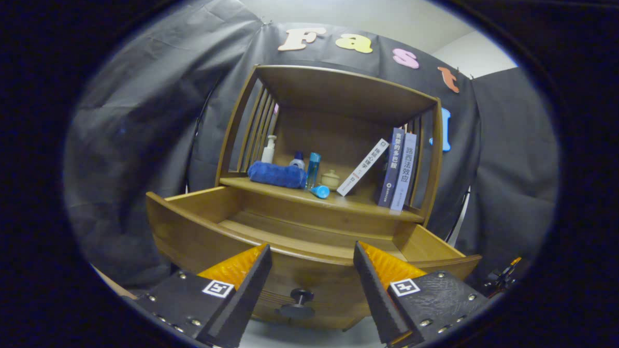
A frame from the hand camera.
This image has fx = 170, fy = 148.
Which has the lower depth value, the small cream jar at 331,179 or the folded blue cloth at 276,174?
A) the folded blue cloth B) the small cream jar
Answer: A)
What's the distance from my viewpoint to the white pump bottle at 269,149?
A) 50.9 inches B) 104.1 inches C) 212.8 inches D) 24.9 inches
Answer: D)
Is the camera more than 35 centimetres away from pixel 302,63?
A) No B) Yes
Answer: B)
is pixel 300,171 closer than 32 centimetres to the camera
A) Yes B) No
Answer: B)
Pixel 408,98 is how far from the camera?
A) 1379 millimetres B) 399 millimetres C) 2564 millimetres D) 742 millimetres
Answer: B)
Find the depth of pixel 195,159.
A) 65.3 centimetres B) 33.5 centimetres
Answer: A)
